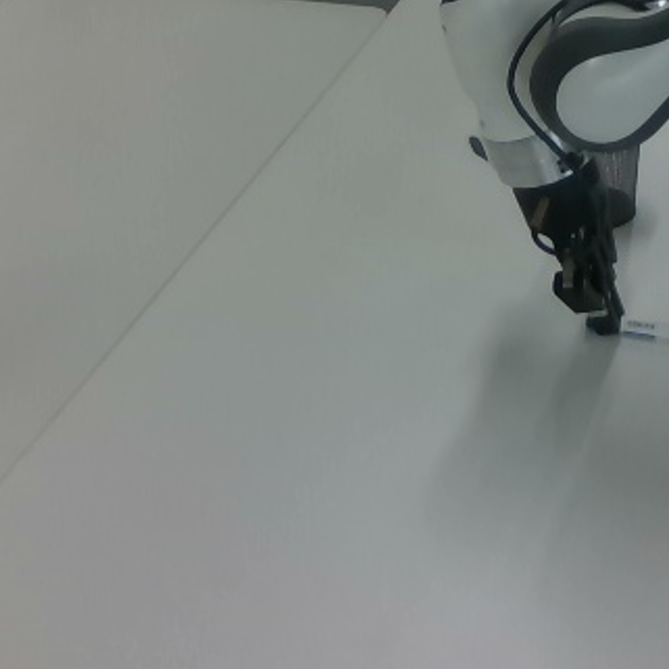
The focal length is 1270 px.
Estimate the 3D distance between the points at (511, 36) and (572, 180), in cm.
14.3
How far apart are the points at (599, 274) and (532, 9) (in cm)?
25.4
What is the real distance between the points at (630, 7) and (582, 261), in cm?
25.1
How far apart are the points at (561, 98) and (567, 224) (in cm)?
19.0
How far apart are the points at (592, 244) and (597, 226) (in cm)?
2.7
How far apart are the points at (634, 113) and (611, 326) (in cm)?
30.0
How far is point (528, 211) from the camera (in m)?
1.075
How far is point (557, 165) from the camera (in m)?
1.028
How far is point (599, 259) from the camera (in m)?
1.104
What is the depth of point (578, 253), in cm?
107.8
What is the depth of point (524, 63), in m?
0.981
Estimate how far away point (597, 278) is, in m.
1.110
